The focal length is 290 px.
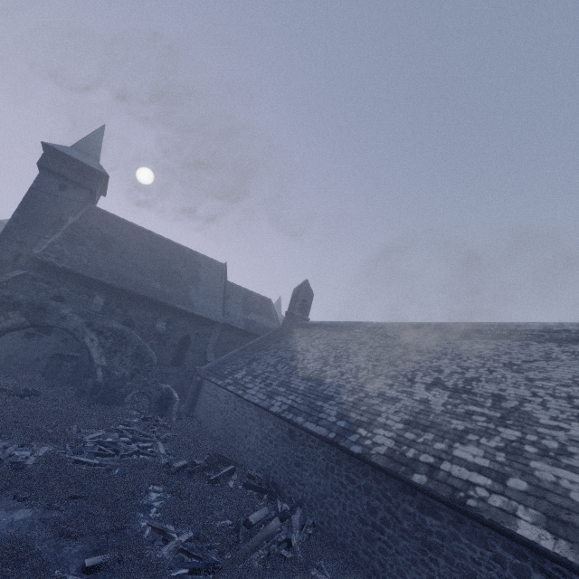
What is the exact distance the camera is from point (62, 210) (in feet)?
70.4

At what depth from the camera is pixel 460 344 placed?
12641 mm

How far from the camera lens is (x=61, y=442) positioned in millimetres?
10031

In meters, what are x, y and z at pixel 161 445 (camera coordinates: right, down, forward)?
(-5.57, 6.79, 12.59)

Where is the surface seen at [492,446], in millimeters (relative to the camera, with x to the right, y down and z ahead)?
(5032, 3889, 7172)

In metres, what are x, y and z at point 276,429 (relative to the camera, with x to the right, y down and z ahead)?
(-0.55, 5.91, 12.24)

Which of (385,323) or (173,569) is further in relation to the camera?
(385,323)

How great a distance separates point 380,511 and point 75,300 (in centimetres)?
2101

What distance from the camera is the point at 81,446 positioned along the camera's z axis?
10289mm

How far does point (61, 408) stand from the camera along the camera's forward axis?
13.3 metres

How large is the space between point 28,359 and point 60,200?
11.5m

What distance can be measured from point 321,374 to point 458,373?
19.5ft

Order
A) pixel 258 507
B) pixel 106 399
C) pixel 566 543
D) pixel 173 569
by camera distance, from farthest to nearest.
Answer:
pixel 106 399 → pixel 258 507 → pixel 173 569 → pixel 566 543

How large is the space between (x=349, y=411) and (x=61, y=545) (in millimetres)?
8338

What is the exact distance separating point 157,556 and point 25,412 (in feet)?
30.8

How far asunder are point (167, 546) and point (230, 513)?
2276mm

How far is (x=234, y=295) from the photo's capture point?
28.6 metres

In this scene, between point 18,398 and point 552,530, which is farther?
point 18,398

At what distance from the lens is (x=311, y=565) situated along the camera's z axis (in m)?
7.10

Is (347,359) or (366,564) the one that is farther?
(347,359)

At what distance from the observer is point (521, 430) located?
24.2ft

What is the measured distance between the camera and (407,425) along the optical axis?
29.1 feet

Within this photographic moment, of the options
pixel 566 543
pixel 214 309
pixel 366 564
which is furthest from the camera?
pixel 214 309
